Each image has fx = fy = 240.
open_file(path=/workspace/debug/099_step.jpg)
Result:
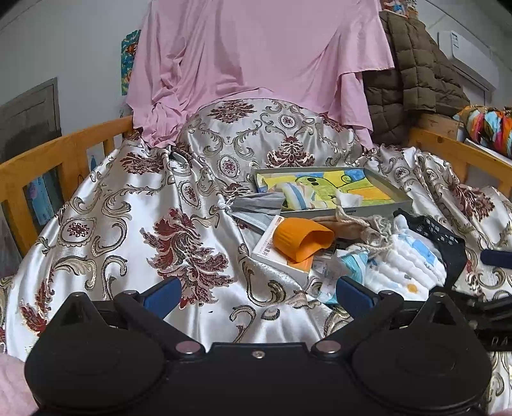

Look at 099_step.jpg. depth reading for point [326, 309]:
0.237 m
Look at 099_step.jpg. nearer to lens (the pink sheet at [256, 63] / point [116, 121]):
point [116, 121]
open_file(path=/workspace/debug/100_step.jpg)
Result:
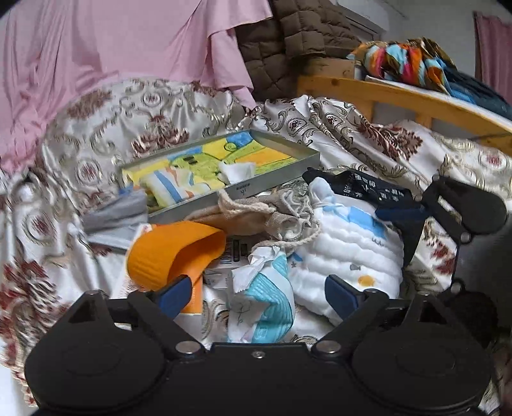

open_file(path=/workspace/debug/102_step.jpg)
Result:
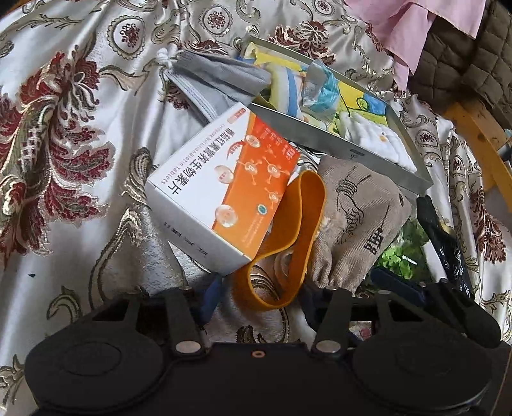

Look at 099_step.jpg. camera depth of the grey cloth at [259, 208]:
0.420 m
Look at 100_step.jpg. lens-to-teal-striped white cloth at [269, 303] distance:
0.142 m
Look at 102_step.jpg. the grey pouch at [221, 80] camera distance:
0.197 m
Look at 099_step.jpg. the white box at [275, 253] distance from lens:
0.307 m
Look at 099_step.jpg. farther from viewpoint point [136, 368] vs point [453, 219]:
point [453, 219]
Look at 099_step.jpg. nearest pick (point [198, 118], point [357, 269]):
point [357, 269]
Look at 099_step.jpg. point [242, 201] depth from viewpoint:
0.411 m
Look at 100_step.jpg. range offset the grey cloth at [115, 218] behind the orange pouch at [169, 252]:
0.096 m
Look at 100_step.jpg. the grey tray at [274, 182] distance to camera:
0.397 m
